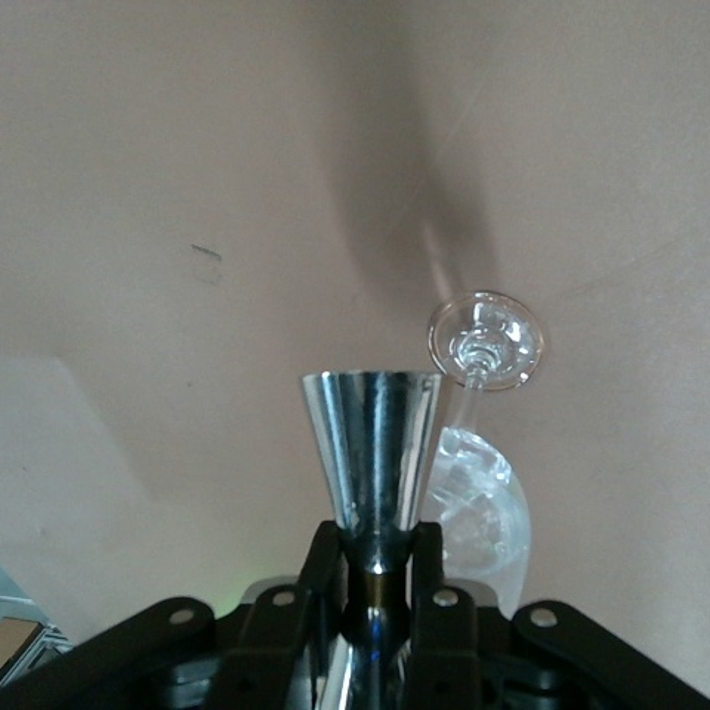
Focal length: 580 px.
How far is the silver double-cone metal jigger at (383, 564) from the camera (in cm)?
13.7
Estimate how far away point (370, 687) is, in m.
0.131
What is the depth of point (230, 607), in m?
0.620
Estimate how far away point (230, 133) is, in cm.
30.6
